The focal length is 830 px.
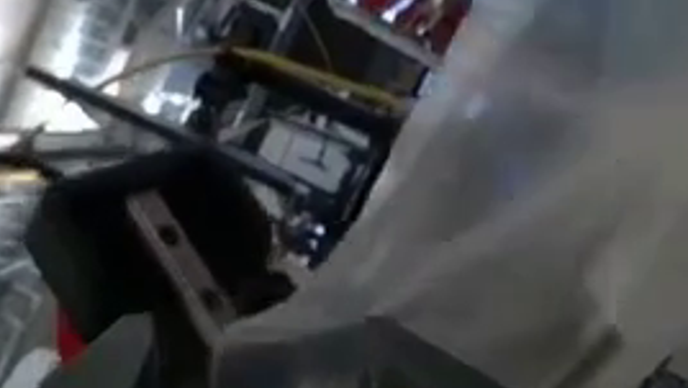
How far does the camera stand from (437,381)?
0.282 feet

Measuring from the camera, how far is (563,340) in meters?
0.148

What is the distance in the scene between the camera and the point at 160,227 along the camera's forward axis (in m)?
0.206

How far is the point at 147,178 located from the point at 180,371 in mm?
50

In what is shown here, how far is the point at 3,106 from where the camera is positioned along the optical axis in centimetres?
432.5

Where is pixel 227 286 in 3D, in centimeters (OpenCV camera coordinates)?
(-3.2, 2.5, 22.2)

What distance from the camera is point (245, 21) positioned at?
6211 mm

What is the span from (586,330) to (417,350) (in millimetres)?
63

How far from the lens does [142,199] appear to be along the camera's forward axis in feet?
0.677

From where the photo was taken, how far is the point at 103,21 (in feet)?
15.686

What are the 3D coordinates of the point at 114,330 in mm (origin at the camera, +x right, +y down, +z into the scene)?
(-27, 16, 95)

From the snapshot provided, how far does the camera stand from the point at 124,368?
0.273 feet

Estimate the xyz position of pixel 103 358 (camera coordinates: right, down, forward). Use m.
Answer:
(-0.026, 0.018, 0.086)

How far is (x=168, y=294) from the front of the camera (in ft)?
0.660
